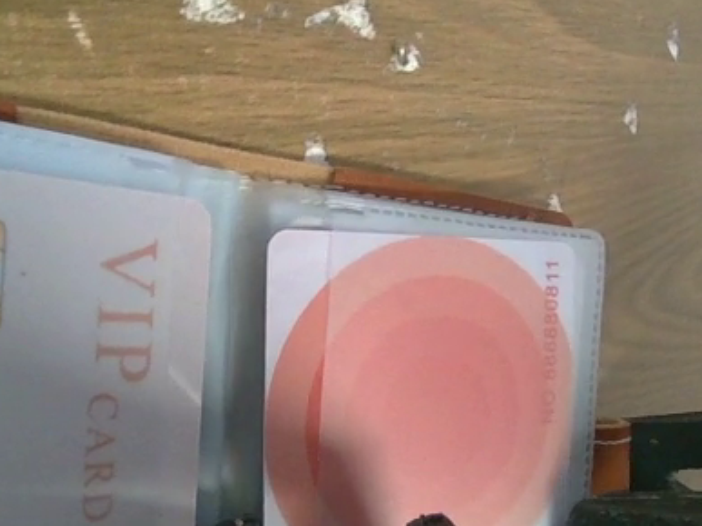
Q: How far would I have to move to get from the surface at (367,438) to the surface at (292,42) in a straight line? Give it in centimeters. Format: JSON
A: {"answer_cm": 5.8}
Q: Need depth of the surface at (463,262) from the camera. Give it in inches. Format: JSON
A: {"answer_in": 4.2}
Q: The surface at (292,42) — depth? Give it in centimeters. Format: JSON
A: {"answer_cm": 10.6}
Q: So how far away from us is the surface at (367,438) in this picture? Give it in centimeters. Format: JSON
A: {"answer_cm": 9.8}
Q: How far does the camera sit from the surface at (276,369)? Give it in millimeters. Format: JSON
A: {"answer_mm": 90}
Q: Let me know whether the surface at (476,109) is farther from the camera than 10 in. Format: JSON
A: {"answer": false}
